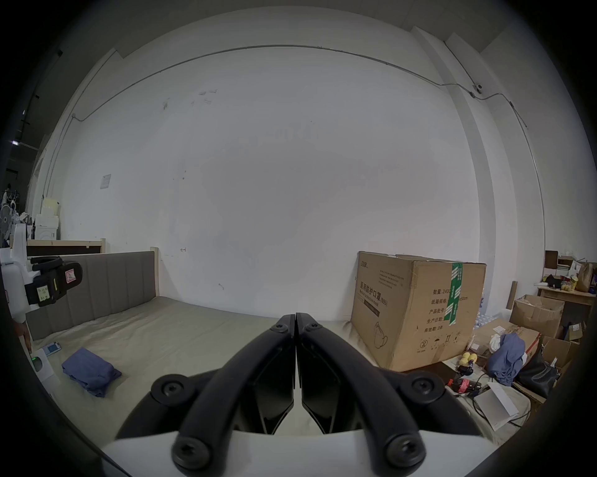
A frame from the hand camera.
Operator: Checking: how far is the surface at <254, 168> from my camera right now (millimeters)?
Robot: 1154
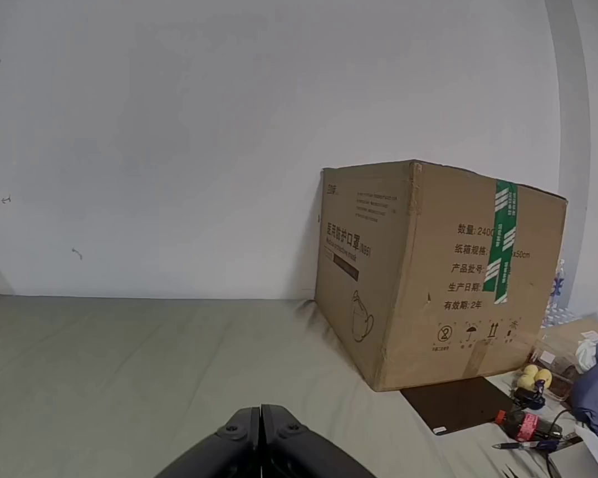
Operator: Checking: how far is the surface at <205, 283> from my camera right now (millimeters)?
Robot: 1139
